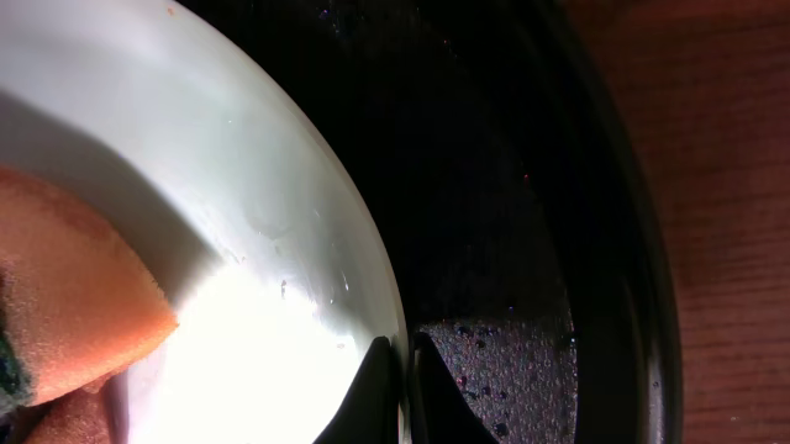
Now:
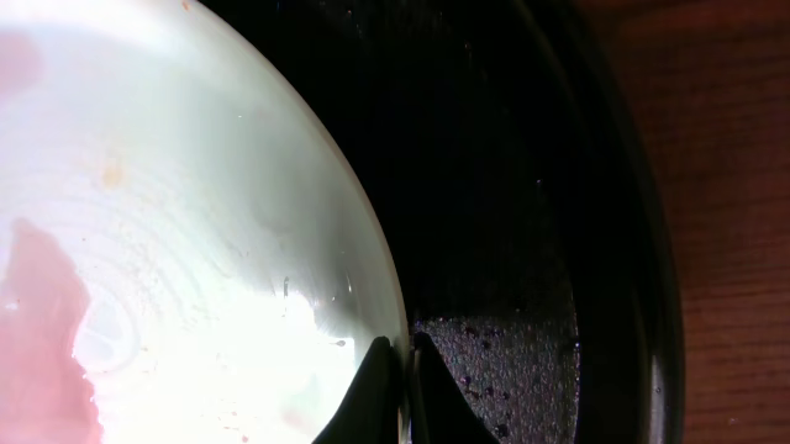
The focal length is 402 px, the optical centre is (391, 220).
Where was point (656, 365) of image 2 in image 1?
[652, 360]
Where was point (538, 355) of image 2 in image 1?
[534, 352]
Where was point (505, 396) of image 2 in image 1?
[503, 395]
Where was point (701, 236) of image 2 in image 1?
[703, 232]
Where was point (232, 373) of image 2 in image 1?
[224, 373]
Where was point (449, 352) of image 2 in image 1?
[444, 352]
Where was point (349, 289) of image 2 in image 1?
[347, 288]
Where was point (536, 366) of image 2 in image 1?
[532, 364]
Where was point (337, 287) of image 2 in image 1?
[335, 289]
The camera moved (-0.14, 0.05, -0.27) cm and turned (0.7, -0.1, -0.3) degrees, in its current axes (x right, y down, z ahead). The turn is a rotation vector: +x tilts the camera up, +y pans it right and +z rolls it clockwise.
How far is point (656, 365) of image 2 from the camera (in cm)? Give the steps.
Match in image 1: (652, 360)
Lens distortion: small
Corrected for the turn = (652, 360) rotated by (-0.7, 0.1, 0.3) degrees = (653, 367)
Parallax in x = 653 - 656 = -3 px, too small to triangulate
Depth by eye ≈ 10.5 cm
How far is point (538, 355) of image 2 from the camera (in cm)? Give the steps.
Match in image 1: (534, 352)
Lens distortion: small
Corrected for the turn = (534, 352) rotated by (-0.7, 0.1, 0.3) degrees = (535, 358)
Parallax in x = 535 - 538 = -3 px, too small to triangulate
Depth by eye ≈ 11.1 cm
